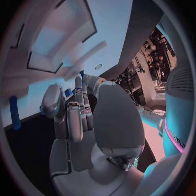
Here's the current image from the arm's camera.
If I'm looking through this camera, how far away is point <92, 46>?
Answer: 7.7 cm
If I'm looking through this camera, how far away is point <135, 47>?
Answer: 14.4 cm
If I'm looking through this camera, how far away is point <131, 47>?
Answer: 13.2 cm
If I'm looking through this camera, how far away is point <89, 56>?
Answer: 9.3 cm
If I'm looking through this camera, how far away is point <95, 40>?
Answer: 7.0 cm
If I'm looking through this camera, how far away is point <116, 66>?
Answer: 26.6 cm
